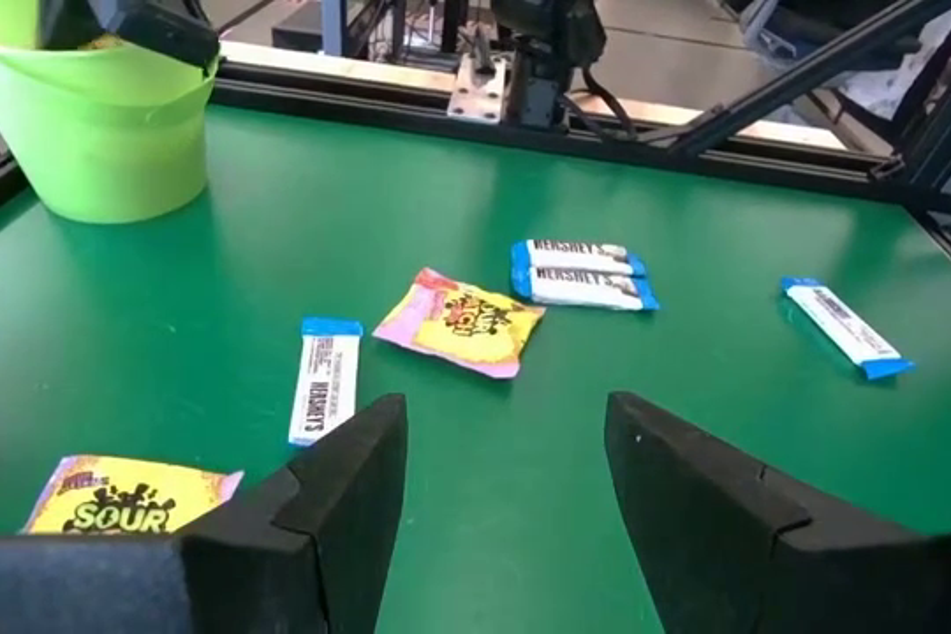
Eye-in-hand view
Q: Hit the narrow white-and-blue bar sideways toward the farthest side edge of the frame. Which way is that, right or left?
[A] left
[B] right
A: B
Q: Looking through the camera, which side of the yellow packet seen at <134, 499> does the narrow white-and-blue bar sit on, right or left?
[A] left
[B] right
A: B
